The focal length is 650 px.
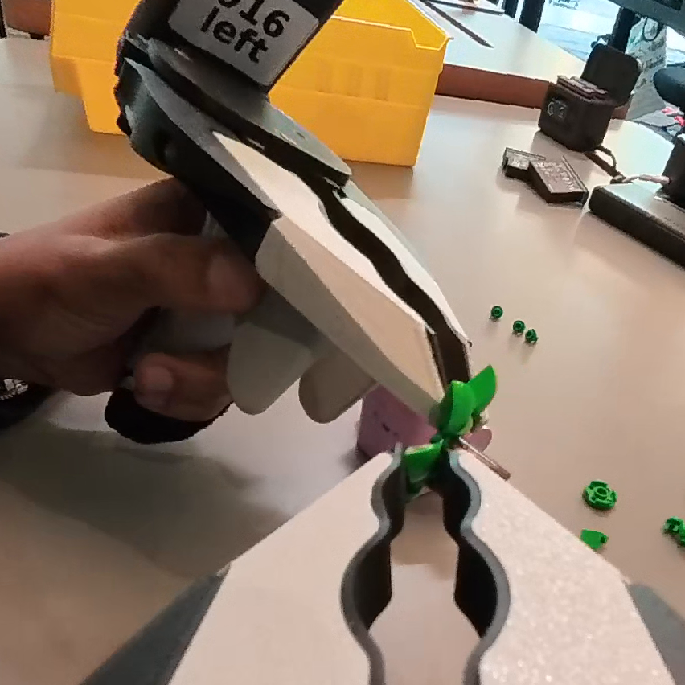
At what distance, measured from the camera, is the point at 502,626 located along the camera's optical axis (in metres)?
0.078

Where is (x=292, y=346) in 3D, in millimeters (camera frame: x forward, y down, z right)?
(189, 4, -12)

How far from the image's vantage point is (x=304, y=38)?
25.9 cm

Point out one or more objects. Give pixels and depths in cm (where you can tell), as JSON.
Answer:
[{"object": "thin brown stub", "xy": [491, 465]}, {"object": "yellow bin", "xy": [358, 90], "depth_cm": 59.4}, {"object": "white sticker", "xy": [244, 27], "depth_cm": 25.1}]

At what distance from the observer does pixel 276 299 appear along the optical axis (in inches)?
7.69

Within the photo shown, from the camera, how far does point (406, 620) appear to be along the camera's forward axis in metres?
0.219

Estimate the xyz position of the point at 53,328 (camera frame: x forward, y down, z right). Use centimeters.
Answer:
(24.2, 0.0, -9.4)

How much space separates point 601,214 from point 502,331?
0.258 metres

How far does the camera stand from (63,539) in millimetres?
240

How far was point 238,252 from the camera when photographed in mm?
202

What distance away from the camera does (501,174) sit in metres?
0.671

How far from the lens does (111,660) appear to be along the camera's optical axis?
7.8 cm
